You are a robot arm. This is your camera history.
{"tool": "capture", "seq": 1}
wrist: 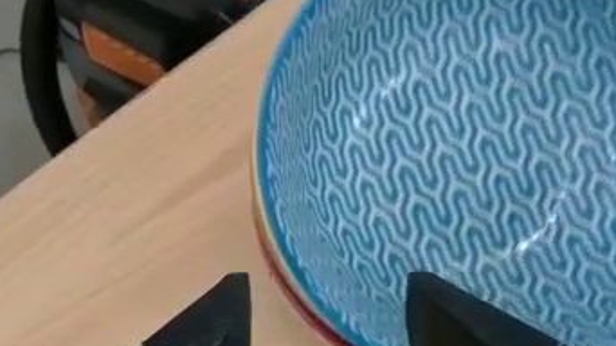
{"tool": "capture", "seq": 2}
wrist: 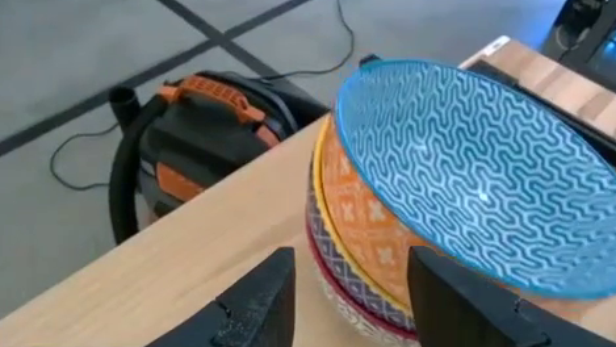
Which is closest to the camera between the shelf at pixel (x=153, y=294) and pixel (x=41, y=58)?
The shelf at pixel (x=153, y=294) is nearer.
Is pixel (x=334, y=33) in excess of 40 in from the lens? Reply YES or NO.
YES
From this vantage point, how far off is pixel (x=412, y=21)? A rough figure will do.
86 in from the camera.
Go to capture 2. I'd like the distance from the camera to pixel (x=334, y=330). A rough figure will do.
Around 9 in.
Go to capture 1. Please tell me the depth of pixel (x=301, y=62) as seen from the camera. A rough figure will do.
It's about 6 in away.
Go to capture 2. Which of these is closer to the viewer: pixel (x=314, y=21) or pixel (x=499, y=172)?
Pixel (x=499, y=172), it seems.
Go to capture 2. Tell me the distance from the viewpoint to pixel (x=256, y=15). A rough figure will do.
About 85 in from the camera.
